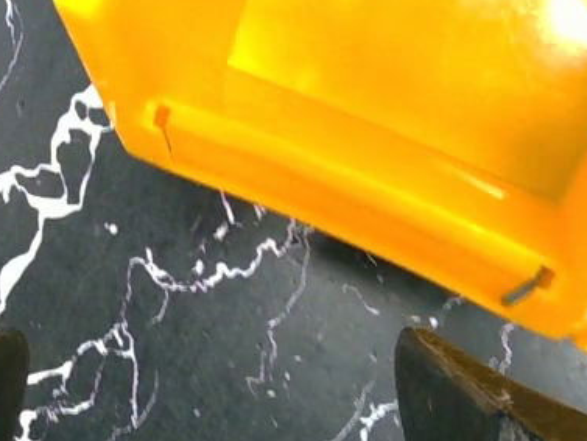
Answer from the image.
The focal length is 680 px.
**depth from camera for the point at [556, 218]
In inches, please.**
6.7 inches

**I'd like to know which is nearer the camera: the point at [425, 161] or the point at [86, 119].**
the point at [425, 161]

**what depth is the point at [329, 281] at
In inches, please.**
8.2 inches

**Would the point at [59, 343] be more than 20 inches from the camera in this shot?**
no

